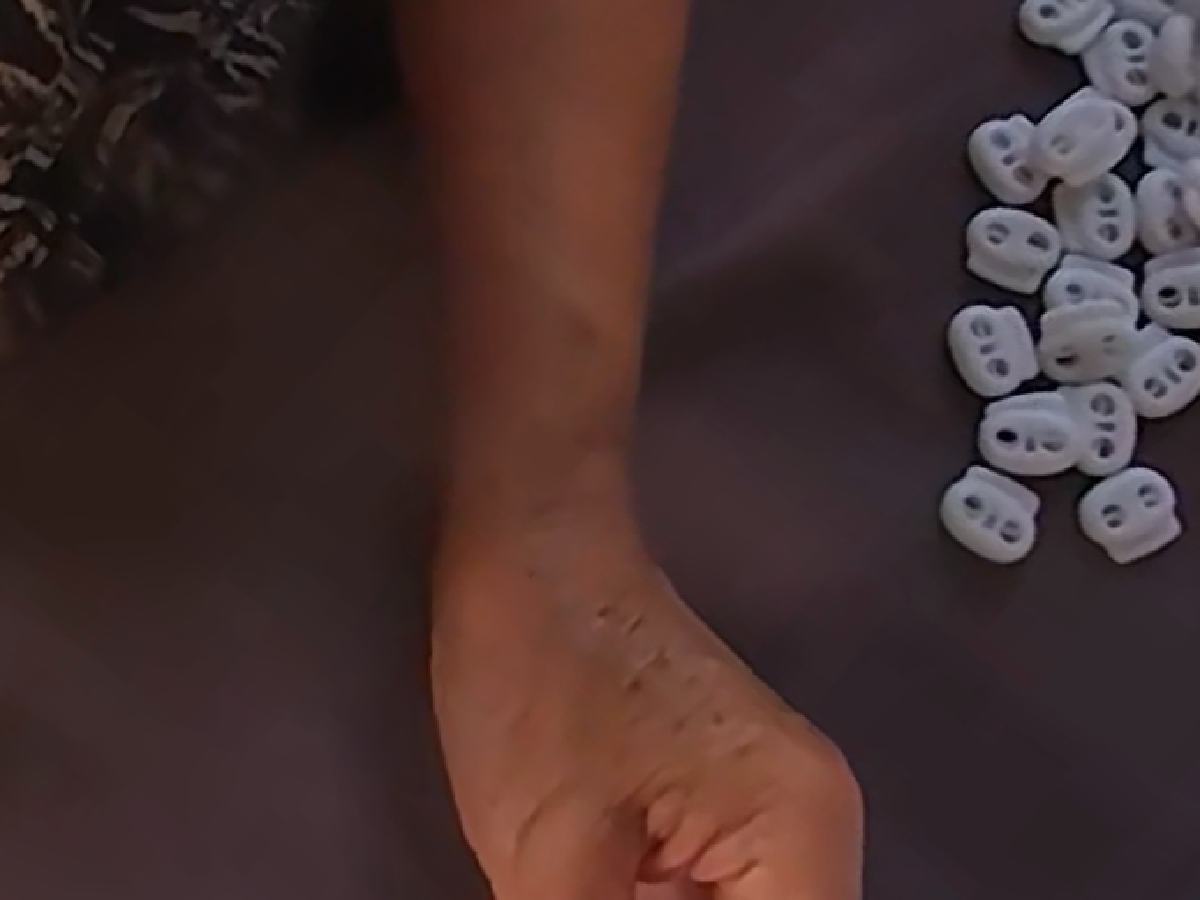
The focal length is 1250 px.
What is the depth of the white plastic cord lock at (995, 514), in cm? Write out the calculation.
Edges: (944, 494), (1036, 540)
Physical size ≈ 2.4 cm
Size in the image = √((1036 − 944)² + (540 − 494)²) = 103 px
Depth = focal length × physical size / size in the image = 1250 × 2.4 / 103 = 29.1 cm
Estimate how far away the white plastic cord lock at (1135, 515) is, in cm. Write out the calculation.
Edges: (1083, 533), (1175, 492)
Physical size ≈ 2.4 cm
Size in the image = √((1175 − 1083)² + (533 − 492)²) = 101 px
Depth = focal length × physical size / size in the image = 1250 × 2.4 / 101 = 29.7 cm
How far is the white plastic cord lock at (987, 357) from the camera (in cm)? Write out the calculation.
Edges: (986, 305), (987, 399)
Physical size ≈ 2.3 cm
Size in the image = √((987 − 986)² + (399 − 305)²) = 94 px
Depth = focal length × physical size / size in the image = 1250 × 2.3 / 94 = 30.6 cm
